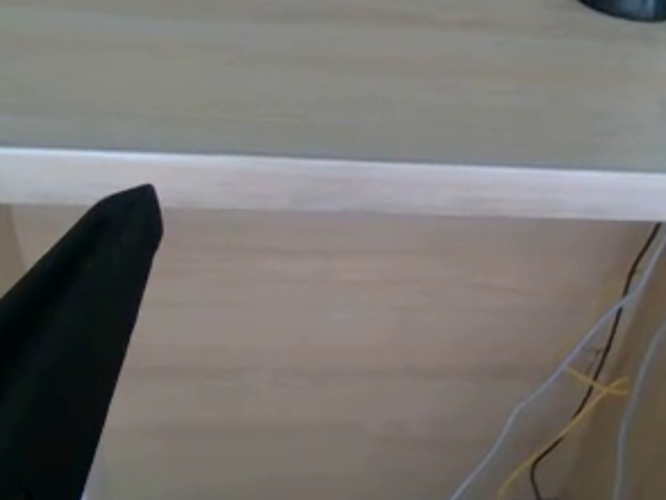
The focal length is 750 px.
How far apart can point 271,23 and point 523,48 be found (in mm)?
102

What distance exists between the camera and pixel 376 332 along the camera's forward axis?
883 mm

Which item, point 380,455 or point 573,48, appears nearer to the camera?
point 573,48

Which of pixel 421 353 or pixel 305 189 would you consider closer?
pixel 305 189

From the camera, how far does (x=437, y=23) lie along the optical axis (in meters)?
0.306

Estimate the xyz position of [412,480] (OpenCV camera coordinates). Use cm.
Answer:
(11.6, 33.7, 107.3)

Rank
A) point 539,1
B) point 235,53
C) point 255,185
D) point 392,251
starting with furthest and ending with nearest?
point 392,251 > point 539,1 > point 235,53 > point 255,185

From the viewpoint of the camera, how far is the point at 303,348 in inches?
35.14

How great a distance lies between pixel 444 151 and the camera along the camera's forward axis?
0.735 feet

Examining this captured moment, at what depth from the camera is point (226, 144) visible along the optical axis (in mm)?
220

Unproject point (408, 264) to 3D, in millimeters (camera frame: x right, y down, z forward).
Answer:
(84, 17, 820)

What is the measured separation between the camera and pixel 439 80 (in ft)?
0.866

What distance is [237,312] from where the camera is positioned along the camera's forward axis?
85.0 centimetres

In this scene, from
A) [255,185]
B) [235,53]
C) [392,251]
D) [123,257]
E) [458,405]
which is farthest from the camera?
[458,405]

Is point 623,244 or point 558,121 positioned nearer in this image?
point 558,121

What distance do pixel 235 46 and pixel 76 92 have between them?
63 mm

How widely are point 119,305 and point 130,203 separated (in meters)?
0.018

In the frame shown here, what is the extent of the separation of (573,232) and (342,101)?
62.7cm

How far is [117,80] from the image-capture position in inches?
9.76

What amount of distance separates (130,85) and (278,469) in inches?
34.42

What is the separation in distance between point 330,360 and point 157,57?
68.0 centimetres

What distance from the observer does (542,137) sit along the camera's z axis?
0.237m

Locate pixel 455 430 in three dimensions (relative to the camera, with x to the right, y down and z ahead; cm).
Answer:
(16.8, 24.9, 100.6)
